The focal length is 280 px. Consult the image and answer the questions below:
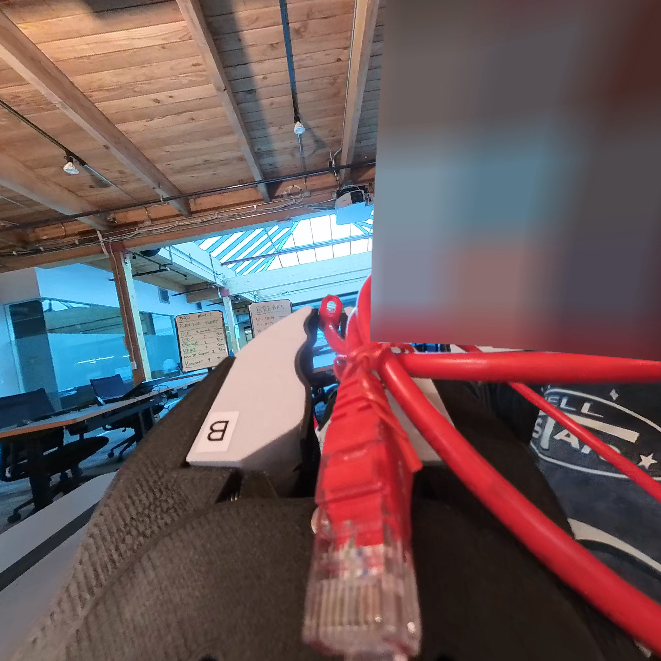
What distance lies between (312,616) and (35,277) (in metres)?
6.344

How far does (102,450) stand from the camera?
384.9cm

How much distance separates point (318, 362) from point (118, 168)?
3561 millimetres

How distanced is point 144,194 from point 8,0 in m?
2.290

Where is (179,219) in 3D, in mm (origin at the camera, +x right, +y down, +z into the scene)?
(-2357, -1743, 4341)

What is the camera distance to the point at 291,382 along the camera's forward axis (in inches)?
3.31

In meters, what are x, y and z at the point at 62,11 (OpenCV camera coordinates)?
(-1.825, -2.167, 1.886)

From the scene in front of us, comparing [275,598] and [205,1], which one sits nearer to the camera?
[275,598]

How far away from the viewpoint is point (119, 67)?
2.295 m

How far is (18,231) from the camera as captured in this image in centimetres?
415.1

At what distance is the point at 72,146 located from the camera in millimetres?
2971

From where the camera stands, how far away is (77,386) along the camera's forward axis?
466.8 centimetres

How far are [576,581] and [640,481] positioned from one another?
167mm

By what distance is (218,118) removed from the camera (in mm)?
2976

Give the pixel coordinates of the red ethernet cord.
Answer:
(460, 460)

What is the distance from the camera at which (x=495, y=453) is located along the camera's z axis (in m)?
0.064

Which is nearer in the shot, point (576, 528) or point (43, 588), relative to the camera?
point (576, 528)

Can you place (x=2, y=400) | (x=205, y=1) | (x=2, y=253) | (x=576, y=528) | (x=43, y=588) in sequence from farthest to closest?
(x=2, y=253), (x=2, y=400), (x=205, y=1), (x=43, y=588), (x=576, y=528)
